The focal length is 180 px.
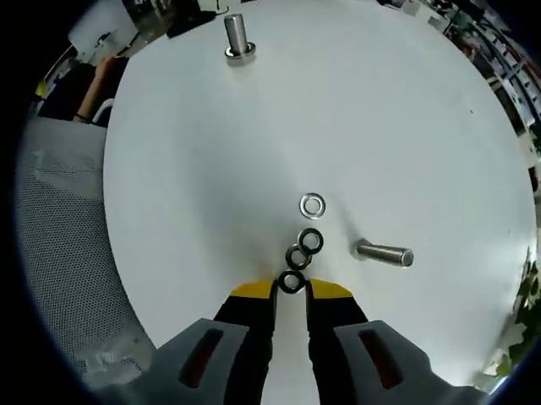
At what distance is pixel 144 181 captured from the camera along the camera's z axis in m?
0.135

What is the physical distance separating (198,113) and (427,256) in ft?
0.846

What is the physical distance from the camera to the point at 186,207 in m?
0.130

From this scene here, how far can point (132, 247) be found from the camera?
125 mm

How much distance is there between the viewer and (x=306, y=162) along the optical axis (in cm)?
13.5

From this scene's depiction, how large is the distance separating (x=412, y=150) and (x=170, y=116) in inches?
9.91

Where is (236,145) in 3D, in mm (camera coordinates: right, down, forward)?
(-38, -47, 138)

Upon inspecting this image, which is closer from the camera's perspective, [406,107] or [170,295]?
[170,295]

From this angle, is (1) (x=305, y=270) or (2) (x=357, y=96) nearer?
(1) (x=305, y=270)

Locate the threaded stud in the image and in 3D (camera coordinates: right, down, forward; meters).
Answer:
[385,252], at (0.055, 0.027, 0.082)

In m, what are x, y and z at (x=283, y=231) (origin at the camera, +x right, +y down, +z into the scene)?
(0.000, 0.021, 0.127)

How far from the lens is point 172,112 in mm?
147

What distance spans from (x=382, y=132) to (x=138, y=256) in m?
0.260

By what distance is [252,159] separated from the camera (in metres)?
0.136

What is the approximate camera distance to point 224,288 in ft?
0.394

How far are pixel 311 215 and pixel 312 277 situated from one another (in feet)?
0.149

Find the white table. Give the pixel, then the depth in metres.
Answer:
(169,169), 0.136 metres

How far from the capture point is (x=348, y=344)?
0.046 metres
